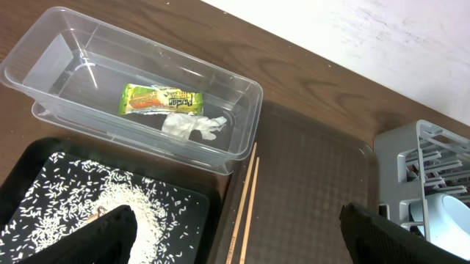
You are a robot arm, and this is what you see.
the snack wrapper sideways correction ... left: 13.4 cm
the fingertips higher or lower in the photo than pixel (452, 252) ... higher
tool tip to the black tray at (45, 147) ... 37.4 cm
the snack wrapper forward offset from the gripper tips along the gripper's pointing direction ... 32.2 cm
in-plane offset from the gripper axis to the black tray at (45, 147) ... left: 27.9 cm / down: 9.9 cm
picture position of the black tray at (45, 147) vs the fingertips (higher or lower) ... higher
